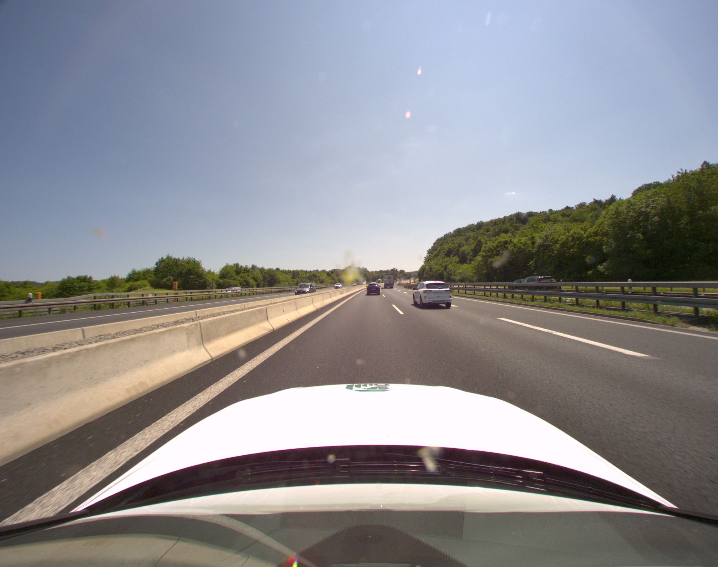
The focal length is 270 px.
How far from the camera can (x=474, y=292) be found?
1160 inches

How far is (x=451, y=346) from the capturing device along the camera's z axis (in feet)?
20.8

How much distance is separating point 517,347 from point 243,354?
6.18 metres

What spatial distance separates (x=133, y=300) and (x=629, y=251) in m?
66.1

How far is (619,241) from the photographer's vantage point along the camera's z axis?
43512mm

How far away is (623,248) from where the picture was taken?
4236 centimetres

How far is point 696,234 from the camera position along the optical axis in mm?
37890

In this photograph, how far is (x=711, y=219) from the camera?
33.5 meters

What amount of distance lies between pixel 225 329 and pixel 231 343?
0.36 m

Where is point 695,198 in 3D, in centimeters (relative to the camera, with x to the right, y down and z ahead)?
(4689, -1160, 3795)

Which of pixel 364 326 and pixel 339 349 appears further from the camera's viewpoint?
pixel 364 326

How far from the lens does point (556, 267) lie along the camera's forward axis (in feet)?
179

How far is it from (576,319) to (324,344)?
9971 millimetres

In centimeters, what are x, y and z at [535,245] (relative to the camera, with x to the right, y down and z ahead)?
(4361, -905, 6855)

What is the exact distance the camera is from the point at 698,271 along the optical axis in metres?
36.0

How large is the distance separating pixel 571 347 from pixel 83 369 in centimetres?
852

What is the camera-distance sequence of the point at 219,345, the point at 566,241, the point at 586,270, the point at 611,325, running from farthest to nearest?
the point at 566,241
the point at 586,270
the point at 611,325
the point at 219,345

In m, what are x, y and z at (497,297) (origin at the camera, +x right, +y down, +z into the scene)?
(11.17, 1.26, 22.55)

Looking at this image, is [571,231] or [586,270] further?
[571,231]

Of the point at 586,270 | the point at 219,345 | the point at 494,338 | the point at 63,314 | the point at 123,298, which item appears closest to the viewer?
the point at 219,345

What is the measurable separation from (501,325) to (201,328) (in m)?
8.99

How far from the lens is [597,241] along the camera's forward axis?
1881 inches

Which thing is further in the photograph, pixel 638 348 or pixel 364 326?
pixel 364 326
